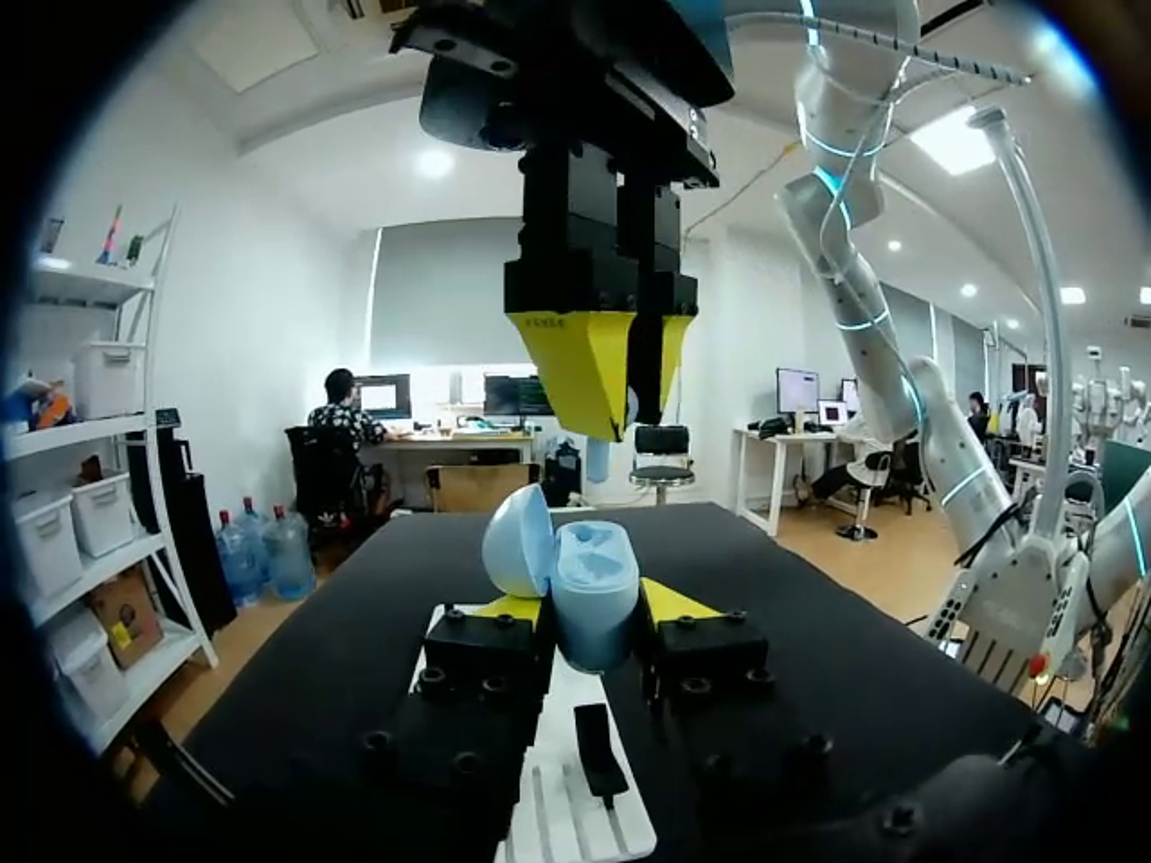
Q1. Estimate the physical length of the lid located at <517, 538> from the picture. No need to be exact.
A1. Roughly 3 cm.

